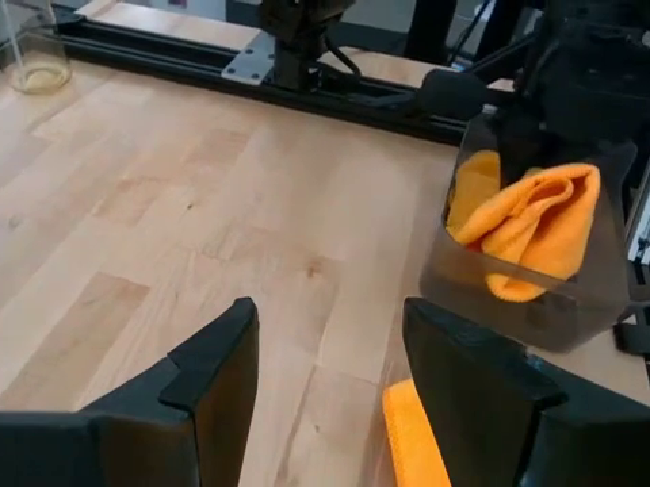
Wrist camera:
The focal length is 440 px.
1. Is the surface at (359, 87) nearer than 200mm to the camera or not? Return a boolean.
false
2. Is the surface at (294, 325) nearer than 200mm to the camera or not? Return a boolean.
false
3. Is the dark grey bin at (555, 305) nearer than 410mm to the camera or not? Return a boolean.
true
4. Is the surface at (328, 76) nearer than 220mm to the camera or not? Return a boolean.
false
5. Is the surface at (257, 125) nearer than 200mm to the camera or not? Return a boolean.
false
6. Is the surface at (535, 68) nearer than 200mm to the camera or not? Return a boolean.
false
